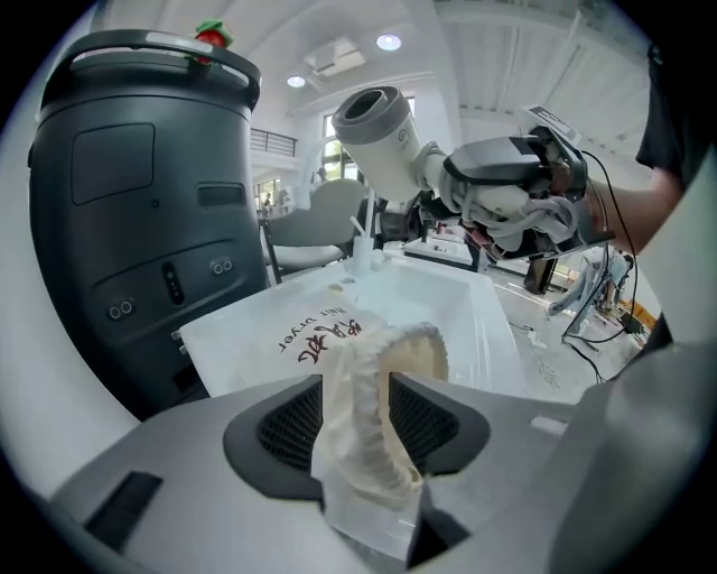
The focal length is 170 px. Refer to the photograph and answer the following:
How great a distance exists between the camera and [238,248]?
0.364 meters

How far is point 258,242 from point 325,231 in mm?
308

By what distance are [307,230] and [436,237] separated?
1.456 metres

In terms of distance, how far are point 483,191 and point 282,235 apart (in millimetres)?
674

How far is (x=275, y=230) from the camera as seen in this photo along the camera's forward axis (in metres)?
0.627

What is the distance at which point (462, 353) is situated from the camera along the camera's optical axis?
26.4cm

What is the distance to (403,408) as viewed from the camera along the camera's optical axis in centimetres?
9.0

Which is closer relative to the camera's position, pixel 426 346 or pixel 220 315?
pixel 426 346

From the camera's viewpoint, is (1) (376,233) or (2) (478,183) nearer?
(2) (478,183)

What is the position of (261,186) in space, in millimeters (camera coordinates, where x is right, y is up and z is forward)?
(-3291, 3541, 4949)

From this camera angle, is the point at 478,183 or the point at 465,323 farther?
the point at 465,323

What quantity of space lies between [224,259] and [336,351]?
365mm

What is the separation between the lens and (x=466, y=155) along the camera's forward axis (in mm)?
91

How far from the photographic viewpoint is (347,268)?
19.89 inches

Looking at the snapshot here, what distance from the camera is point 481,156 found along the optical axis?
9.0 cm

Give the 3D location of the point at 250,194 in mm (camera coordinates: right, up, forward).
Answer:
(-276, 245, 368)

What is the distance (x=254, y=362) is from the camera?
0.528 feet

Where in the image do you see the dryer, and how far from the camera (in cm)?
(388, 140), 12.0 cm

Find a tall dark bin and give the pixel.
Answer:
[146,202]
